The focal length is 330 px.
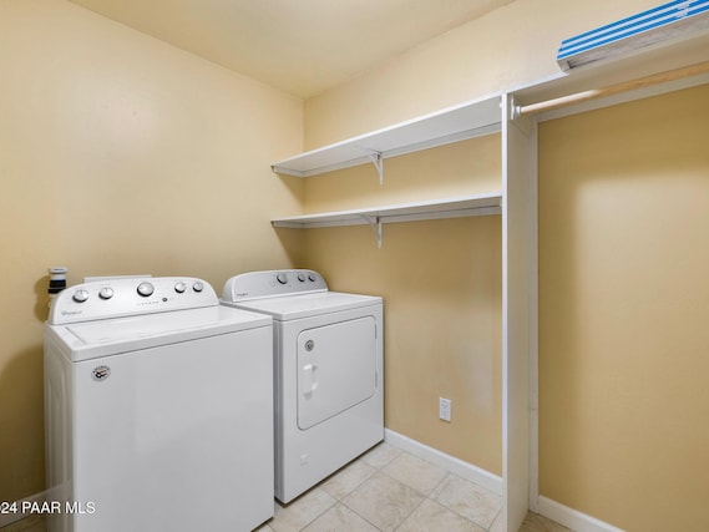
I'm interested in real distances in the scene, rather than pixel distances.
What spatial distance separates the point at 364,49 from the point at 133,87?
134 cm

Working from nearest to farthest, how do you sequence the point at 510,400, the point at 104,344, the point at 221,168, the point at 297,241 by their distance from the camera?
the point at 104,344 < the point at 510,400 < the point at 221,168 < the point at 297,241

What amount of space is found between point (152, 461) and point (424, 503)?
1236 millimetres

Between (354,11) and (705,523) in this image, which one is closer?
(705,523)

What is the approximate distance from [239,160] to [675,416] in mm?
2670

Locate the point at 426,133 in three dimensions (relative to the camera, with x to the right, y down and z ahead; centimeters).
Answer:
(40, -73, 183)

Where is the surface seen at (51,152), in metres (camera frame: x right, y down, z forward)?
(-1.46, -0.55, 1.70)

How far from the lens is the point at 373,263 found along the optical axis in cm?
226

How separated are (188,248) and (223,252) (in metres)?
0.22

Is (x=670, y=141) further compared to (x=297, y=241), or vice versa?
(x=297, y=241)

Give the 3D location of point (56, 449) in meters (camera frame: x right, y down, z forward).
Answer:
(-1.16, 0.72, 1.36)

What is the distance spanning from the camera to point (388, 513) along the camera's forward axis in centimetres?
158

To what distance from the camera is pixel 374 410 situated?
211cm

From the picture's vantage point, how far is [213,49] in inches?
82.6

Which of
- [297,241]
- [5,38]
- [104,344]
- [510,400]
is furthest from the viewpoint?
[297,241]

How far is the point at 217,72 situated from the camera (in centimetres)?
226

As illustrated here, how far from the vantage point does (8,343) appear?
5.31ft

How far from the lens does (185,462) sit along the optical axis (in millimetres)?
1295

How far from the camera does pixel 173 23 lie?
1.87 metres

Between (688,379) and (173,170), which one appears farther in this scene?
(173,170)

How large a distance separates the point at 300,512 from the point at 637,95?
233cm

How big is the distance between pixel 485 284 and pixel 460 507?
1.10 meters

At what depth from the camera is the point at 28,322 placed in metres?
1.66
